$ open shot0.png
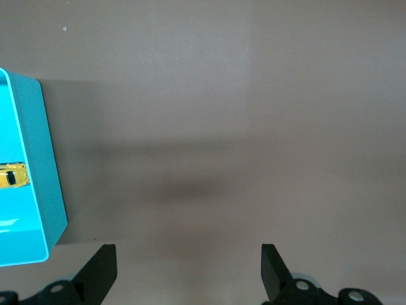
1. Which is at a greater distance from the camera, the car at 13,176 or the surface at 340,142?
the surface at 340,142
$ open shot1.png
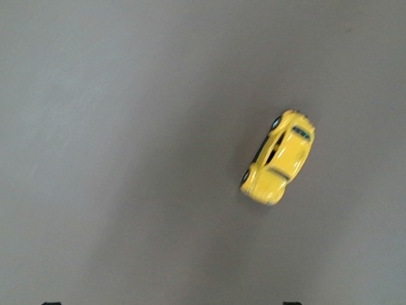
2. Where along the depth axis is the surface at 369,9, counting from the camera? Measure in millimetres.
424 mm
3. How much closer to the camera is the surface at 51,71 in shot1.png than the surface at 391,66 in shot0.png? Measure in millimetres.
117 mm
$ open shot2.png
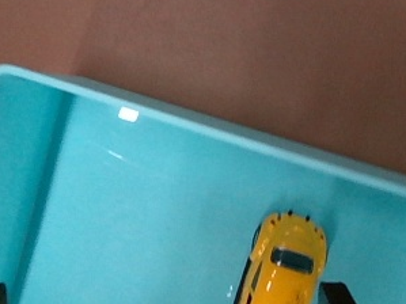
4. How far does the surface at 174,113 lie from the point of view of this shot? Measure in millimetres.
263 mm
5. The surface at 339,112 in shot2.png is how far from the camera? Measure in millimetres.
328 mm
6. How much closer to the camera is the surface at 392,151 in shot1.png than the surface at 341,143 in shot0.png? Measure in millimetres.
85 mm
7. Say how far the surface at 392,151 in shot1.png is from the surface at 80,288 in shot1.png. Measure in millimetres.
404 mm
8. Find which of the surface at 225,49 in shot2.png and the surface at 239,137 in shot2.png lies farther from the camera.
the surface at 225,49 in shot2.png
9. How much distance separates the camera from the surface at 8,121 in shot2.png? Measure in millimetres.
264 mm
